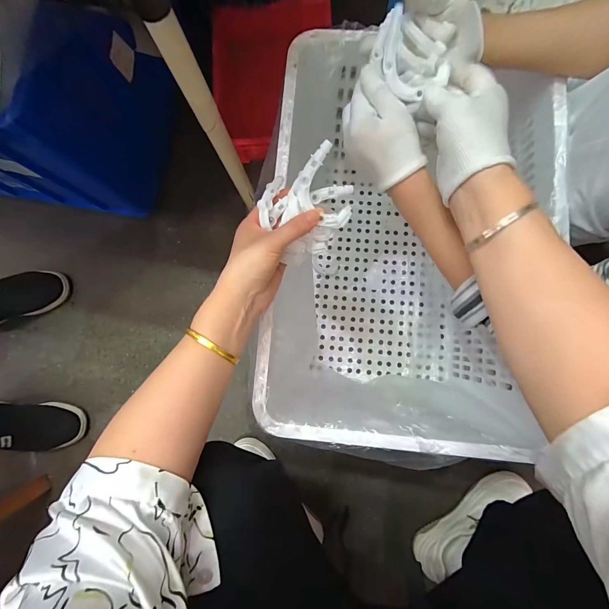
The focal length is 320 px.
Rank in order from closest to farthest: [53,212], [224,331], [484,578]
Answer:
[224,331] < [484,578] < [53,212]

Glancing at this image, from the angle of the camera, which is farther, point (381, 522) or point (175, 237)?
point (175, 237)

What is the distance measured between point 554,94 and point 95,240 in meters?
0.874

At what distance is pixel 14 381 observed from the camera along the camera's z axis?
0.764 metres

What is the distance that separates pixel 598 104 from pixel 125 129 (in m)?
0.767

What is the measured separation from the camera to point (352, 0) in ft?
2.463

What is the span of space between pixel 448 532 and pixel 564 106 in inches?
27.49

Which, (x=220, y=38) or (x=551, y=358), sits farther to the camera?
(x=220, y=38)

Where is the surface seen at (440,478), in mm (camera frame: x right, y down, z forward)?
(282, 360, 659)

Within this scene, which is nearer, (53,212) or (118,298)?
(118,298)

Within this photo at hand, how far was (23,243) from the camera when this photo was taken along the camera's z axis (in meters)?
0.902

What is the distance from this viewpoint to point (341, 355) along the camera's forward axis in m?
0.679

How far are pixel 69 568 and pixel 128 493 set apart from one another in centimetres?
4.7

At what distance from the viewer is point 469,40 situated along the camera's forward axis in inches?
14.73

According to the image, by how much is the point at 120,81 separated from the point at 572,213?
0.772m

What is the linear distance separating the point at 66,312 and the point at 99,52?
1.755ft

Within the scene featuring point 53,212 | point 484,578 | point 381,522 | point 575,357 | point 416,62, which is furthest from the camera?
point 53,212

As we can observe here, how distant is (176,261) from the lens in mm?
750

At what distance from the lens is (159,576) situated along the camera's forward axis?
0.215 m

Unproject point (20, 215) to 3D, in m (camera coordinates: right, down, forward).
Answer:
(-0.792, -0.248, 0.888)

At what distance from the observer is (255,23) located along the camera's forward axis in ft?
2.342

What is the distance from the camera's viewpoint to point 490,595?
469 mm

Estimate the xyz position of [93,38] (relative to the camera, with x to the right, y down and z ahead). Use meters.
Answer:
(-0.346, -0.437, 0.522)
